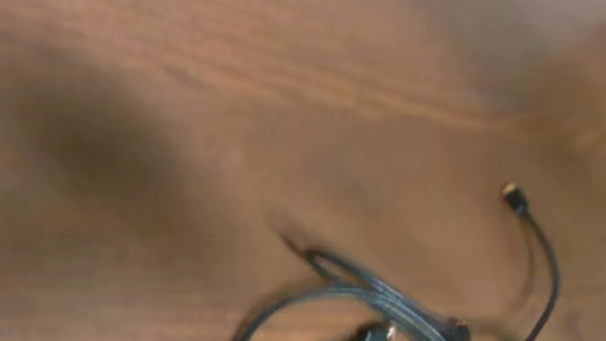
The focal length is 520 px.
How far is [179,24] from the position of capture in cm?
38.6

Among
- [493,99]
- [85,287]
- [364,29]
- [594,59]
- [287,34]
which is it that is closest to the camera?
[85,287]

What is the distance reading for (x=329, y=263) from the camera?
0.369m

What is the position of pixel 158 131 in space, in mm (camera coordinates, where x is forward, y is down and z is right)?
(344, -25, -95)

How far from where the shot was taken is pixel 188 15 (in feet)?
1.292

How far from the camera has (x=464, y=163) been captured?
19.19 inches

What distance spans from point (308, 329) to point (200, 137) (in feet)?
0.489

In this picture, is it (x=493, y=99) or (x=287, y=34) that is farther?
(x=493, y=99)

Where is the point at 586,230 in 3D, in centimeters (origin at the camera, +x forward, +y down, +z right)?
(54.5, 6.4, 30.2)

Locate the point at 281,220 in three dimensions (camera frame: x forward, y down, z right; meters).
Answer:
(0.364, 0.036, -0.015)

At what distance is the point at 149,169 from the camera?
1.082 feet

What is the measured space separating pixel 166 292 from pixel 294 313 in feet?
0.284

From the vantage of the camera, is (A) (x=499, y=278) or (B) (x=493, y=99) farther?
(B) (x=493, y=99)

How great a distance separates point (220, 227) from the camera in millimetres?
339

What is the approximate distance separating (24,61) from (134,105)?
0.068 metres

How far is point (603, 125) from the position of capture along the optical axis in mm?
652

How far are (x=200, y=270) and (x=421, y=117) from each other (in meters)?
0.261

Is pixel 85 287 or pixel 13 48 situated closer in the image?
pixel 85 287

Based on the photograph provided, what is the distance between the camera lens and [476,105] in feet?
1.740

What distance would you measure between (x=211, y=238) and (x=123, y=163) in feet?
0.235

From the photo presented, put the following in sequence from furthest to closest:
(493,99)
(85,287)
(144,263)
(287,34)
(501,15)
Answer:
1. (501,15)
2. (493,99)
3. (287,34)
4. (144,263)
5. (85,287)

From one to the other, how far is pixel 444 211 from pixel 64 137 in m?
0.303

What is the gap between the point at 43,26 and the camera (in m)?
0.334
